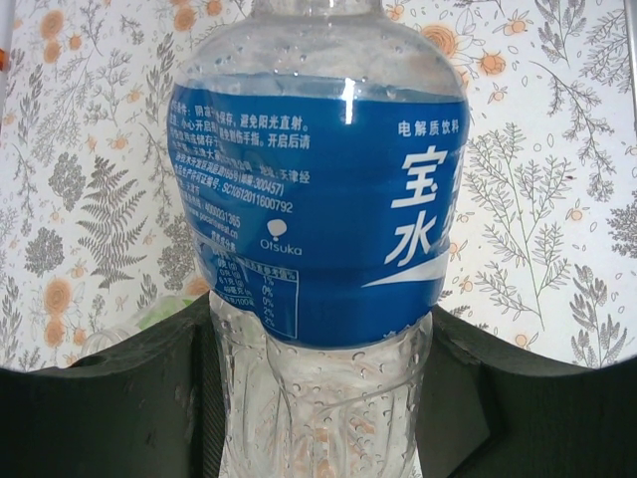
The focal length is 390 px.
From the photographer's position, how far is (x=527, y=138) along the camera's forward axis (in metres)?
0.322

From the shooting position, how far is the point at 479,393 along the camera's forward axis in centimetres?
6.6

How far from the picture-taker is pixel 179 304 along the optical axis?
401 millimetres

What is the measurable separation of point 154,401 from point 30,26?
657 millimetres

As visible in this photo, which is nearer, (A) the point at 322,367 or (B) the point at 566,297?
(A) the point at 322,367

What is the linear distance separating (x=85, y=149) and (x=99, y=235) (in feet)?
0.363

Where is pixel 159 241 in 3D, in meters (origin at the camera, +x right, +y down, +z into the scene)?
(-0.166, 0.002, 0.417)

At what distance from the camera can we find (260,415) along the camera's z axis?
0.316ft

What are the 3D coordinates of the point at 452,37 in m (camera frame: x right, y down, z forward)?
(0.125, -0.184, 0.350)

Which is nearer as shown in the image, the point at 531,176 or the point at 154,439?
the point at 154,439

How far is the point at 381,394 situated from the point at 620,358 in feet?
0.963

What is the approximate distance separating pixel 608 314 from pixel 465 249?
0.112 m

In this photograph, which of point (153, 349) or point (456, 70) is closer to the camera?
point (153, 349)

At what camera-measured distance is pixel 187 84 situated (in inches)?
2.73

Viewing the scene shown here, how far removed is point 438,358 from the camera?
9.0 cm

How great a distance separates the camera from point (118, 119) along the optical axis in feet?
1.498

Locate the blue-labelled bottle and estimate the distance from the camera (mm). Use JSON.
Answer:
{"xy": [318, 199], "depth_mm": 62}

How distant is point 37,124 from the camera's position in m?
0.497
